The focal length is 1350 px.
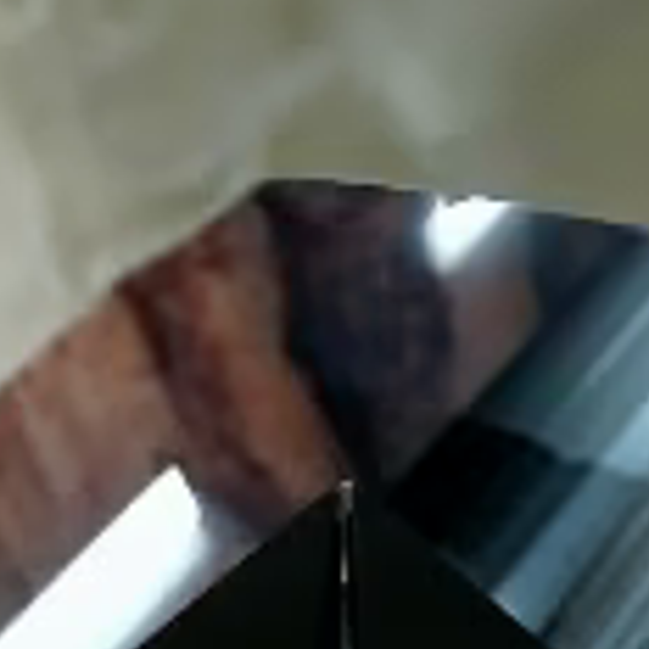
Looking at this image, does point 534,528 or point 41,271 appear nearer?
point 41,271

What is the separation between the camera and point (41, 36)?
1.044 feet

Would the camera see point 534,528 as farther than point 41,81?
Yes

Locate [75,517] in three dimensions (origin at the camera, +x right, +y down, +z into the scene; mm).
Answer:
(-68, 53, 370)

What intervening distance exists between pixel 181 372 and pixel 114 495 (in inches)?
1.56

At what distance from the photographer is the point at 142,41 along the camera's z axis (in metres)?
0.34

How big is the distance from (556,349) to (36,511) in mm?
247

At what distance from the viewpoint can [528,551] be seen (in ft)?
1.83

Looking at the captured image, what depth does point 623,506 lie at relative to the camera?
60.5cm

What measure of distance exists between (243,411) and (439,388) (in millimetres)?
97

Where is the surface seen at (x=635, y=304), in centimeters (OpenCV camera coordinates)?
(13.2, -0.8, 57.0)

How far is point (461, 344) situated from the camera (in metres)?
0.48

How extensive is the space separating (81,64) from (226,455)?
134 millimetres

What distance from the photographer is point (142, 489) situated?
386 millimetres

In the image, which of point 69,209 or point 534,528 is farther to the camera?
point 534,528

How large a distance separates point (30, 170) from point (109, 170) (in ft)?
0.08

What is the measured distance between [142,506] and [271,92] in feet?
0.41

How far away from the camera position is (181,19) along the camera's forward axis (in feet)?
1.13

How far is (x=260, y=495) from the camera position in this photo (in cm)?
42.5

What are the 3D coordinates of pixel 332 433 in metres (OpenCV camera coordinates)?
(0.003, 0.036, 0.444)

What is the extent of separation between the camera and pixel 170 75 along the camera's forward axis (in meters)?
0.35
